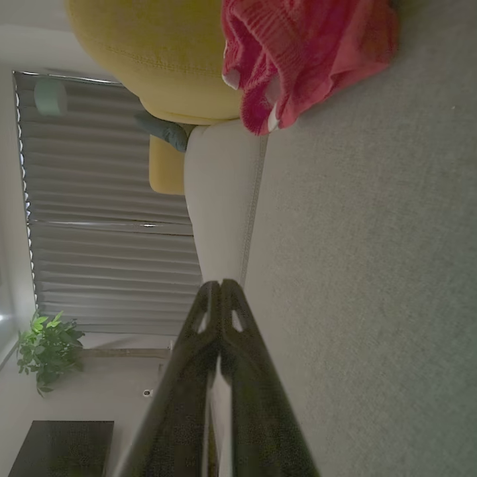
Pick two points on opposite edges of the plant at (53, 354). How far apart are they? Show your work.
Actual size ~ 64.5 cm
Opposite edges: (30, 325), (67, 372)
Size in pixels = sqrt((67 - 30)**2 + (372 - 325)**2) = 60 px
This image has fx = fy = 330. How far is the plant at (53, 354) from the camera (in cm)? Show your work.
Depth = focal length * actual size / size in pixels = 330 * 64.5 / 60 = 354.8 cm
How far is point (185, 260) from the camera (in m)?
4.152
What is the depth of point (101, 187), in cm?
370.7
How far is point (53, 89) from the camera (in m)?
2.821
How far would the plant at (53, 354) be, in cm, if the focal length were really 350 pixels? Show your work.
Depth = focal length * actual size / size in pixels = 350 * 64.5 / 60 = 376.2 cm
